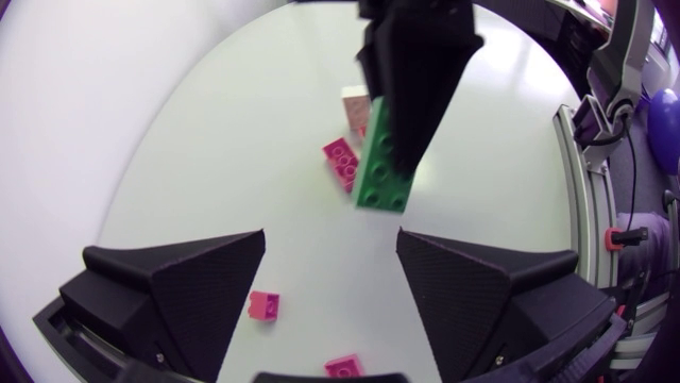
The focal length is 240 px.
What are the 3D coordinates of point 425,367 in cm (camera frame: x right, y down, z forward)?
(9.9, 19.9, 17.2)

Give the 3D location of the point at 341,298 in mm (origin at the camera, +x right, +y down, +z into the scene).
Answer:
(14, 133, 232)

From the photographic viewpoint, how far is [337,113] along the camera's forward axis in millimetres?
355

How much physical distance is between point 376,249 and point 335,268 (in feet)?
0.16

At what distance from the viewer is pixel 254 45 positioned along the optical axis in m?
0.54

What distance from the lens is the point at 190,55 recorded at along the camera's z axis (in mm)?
589

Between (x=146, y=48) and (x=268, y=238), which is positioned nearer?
(x=268, y=238)

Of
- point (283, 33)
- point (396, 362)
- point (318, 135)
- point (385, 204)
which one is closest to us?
point (385, 204)

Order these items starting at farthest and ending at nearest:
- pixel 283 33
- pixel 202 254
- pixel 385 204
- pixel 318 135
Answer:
pixel 283 33 > pixel 318 135 > pixel 385 204 > pixel 202 254

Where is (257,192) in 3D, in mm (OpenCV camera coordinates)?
(-97, 26, 321)

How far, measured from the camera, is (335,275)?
24.6cm

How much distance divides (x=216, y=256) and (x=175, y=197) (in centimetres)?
36.8

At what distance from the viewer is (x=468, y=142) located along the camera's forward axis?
0.28m

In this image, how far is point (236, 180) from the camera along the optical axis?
340 mm

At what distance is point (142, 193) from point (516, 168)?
0.65m

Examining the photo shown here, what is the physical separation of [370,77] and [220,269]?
15.3 centimetres

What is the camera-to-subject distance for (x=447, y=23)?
3.51 inches

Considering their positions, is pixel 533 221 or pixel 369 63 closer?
pixel 369 63

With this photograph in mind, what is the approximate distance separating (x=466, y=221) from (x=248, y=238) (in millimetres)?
240

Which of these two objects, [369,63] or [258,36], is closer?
[369,63]

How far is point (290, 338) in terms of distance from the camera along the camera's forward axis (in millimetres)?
220

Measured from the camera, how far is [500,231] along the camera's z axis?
0.719 feet

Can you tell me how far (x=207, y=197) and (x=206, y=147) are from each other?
0.10 m
